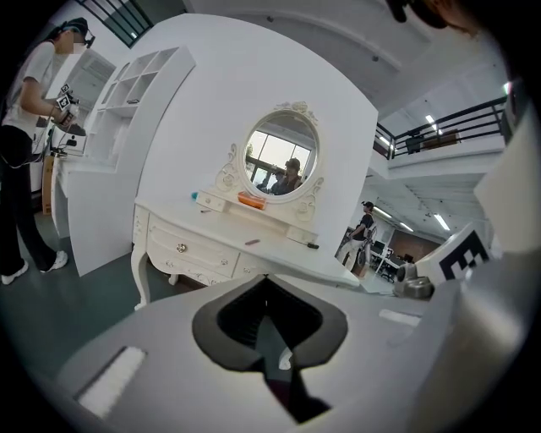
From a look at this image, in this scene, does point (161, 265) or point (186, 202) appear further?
point (186, 202)

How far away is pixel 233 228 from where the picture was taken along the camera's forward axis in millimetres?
522

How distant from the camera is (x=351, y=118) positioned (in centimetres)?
70.8

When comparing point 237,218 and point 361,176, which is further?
point 361,176

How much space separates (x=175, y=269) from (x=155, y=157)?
0.91m

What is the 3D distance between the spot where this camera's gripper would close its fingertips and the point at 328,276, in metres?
0.40

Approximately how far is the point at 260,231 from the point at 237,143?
0.56 metres

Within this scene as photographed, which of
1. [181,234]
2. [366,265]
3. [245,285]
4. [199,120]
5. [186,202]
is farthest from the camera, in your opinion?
[366,265]

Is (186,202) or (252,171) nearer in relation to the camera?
(186,202)

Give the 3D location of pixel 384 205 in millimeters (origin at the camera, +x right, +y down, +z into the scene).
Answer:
(4361, -328, 3748)

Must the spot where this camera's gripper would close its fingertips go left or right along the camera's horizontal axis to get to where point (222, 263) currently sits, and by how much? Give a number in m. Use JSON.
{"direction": "left", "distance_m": 0.163}

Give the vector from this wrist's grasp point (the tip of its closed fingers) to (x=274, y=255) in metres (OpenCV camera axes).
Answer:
(0.018, 0.086, 0.309)

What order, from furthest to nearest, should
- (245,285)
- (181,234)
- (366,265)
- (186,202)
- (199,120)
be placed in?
(366,265) → (199,120) → (186,202) → (181,234) → (245,285)

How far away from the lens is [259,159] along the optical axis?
775mm

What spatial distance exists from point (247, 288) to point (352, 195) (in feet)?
3.23

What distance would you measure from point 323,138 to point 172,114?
1.14 metres

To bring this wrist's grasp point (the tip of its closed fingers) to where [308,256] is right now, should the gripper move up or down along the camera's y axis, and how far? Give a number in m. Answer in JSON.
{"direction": "down", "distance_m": 0.129}

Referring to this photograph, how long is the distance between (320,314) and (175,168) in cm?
105.6

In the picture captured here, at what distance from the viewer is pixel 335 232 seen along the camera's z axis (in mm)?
840

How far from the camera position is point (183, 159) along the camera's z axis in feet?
2.49

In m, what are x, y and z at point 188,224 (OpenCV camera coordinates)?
(-0.262, 0.033, 0.388)

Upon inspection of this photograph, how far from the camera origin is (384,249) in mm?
4214

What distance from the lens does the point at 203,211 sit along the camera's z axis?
0.59 metres

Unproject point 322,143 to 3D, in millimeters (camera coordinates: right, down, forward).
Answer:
(355, -454, 711)

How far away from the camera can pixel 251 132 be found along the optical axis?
717 millimetres

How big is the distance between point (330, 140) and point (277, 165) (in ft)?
1.31

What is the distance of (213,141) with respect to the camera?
73.4 centimetres
